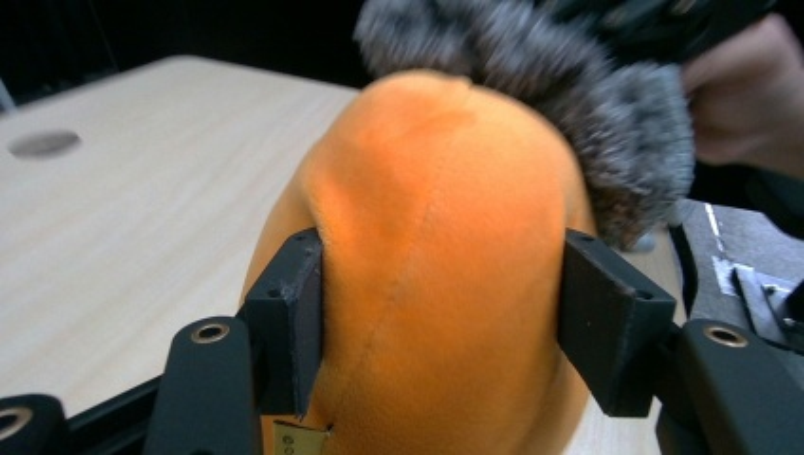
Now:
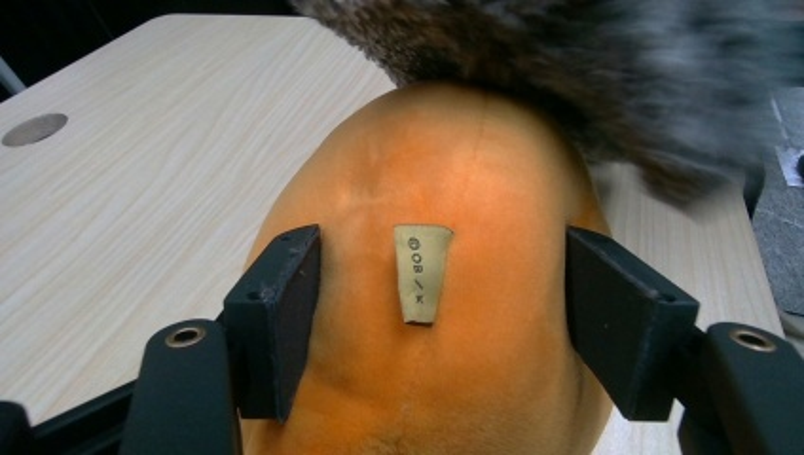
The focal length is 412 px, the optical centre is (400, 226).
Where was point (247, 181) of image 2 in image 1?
[253, 223]
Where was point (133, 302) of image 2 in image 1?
[131, 324]
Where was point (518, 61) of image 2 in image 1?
moved
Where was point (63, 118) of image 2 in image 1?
[74, 136]
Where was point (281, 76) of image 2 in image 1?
[292, 132]
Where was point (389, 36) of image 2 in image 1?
moved
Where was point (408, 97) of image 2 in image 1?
moved
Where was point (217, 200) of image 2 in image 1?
[223, 236]
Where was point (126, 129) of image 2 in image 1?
[137, 157]
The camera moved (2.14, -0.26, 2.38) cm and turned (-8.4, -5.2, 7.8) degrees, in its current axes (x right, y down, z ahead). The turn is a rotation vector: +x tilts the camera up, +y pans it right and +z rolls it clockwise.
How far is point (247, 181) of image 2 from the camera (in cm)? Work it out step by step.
In image 1: (253, 223)
Lens distortion: small
Corrected for the turn = (253, 223) rotated by (8.4, 5.2, -7.8) degrees = (290, 180)
Shift in x = 290 - 247 = 43 px
Pixels from centre = 290 - 400 = -110 px
Depth = (focal length · move right - pixels from centre · move ahead) / shift = (412 · 2.14 - (-110) · 2.38) / 43 = (881.68 - (-261.8)) / 43 = 1143.48 / 43 = 26.6 cm
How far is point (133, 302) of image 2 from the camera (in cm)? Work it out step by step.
In image 1: (131, 324)
Lens distortion: small
Corrected for the turn = (131, 324) rotated by (8.4, 5.2, -7.8) degrees = (198, 289)
Shift in x = 198 - 133 = 65 px
Pixels from centre = 198 - 400 = -202 px
Depth = (focal length · move right - pixels from centre · move ahead) / shift = (412 · 2.14 - (-202) · 2.38) / 65 = (881.68 - (-480.76)) / 65 = 1362.44 / 65 = 21.0 cm
